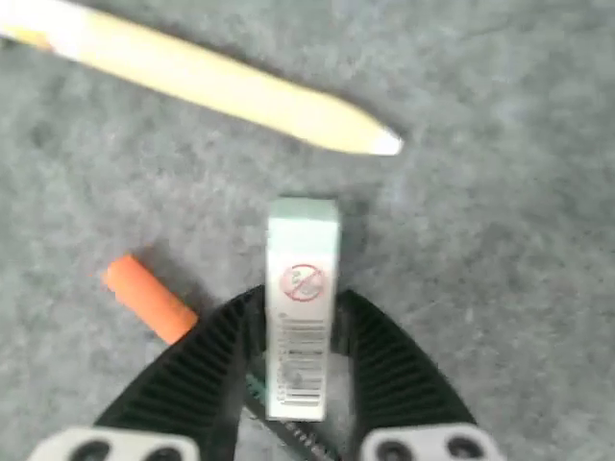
Of the spot at x=240, y=307 and the yellow pen located at x=220, y=90, the lower depth value goes to the yellow pen located at x=220, y=90.
Of the spot at x=83, y=260 and the spot at x=279, y=63, the lower depth value goes to the spot at x=279, y=63.
Measured from the camera, the spot at x=413, y=259 is 116 mm away.
In this image, the depth of the spot at x=286, y=288 is roughly 111 mm.
